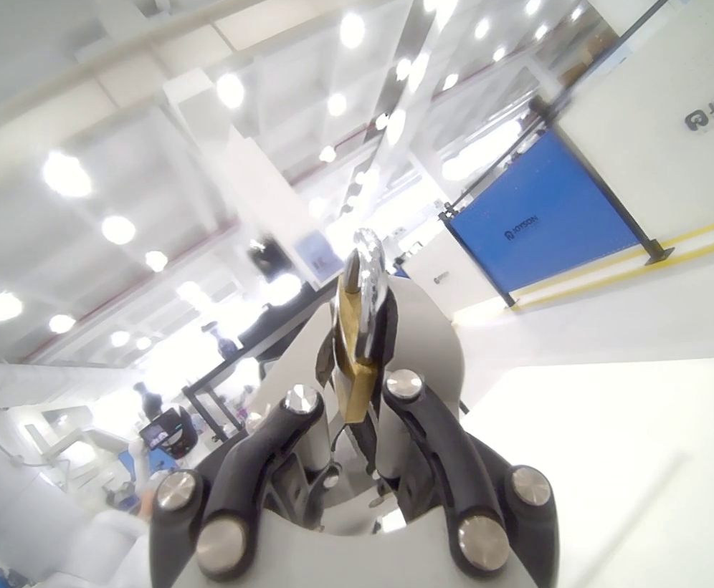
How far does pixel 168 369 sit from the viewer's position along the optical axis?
5.861m

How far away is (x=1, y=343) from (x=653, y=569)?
622.2cm

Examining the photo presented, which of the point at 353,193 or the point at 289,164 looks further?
the point at 353,193

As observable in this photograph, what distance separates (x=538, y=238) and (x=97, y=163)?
394.9 cm

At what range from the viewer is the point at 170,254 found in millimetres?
5107

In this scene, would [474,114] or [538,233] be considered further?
[474,114]

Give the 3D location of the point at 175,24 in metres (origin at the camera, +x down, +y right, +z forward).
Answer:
(-2.137, -1.440, 2.718)

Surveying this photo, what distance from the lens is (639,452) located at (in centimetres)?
34.5

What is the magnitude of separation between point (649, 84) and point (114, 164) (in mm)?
4181

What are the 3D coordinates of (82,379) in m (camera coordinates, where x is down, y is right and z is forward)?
(1.349, -4.362, 5.349)

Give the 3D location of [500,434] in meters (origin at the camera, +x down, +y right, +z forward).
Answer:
(0.235, 0.241, 0.562)

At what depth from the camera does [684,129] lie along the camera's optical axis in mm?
1548

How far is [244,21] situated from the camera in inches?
115.65

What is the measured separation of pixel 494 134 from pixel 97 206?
6.172 metres

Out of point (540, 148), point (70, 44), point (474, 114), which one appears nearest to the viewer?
point (540, 148)

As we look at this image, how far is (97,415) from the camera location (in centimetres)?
553.1

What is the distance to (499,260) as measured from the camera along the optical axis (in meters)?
3.032

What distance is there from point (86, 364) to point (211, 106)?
5062 millimetres

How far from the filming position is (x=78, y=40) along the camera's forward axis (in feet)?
8.318

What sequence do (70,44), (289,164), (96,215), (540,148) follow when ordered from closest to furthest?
(540,148) < (70,44) < (96,215) < (289,164)

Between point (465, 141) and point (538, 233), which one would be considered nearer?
point (538, 233)

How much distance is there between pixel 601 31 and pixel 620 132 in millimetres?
5396

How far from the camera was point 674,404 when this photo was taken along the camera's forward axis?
359mm
